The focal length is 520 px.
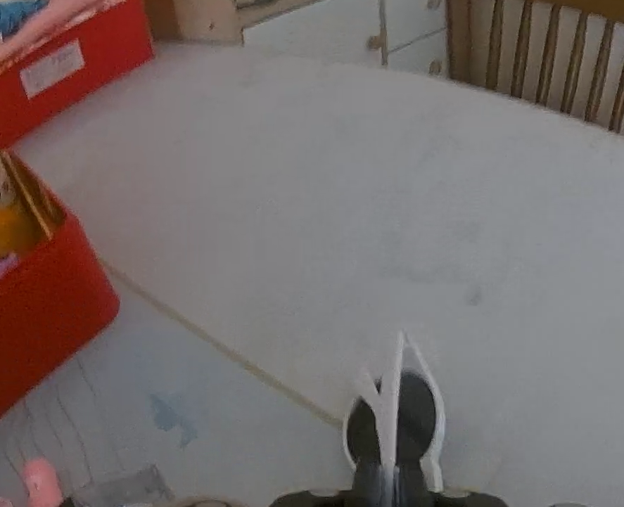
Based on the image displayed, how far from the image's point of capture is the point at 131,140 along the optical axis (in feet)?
1.465

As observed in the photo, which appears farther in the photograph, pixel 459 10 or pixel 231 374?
pixel 459 10

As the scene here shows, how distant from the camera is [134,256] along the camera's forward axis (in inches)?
12.30

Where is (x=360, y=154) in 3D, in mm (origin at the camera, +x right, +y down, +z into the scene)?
(32, -68, 354)

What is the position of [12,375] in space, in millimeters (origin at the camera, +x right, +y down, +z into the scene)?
(-156, 54, 233)

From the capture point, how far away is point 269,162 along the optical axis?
1.202 feet

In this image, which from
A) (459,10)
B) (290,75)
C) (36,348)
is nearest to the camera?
(36,348)

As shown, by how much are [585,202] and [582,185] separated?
0.019 meters

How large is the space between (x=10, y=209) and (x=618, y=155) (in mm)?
396

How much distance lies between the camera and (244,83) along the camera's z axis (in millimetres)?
493

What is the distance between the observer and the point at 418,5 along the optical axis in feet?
2.799

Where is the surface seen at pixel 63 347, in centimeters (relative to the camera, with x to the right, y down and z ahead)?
(-13.2, 4.4, 25.2)

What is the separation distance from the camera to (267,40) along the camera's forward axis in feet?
2.135

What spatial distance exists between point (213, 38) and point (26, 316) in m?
0.505

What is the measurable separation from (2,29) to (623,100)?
0.932 meters

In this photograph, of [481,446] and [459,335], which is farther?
[459,335]

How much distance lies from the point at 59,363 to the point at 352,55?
26.51 inches

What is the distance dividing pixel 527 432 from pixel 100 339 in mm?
215

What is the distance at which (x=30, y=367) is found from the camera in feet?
0.787

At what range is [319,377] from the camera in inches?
8.71

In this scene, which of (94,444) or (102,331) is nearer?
(94,444)

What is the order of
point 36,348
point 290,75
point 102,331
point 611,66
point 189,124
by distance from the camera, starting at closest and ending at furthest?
point 36,348 < point 102,331 < point 189,124 < point 290,75 < point 611,66

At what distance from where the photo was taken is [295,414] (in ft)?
0.685
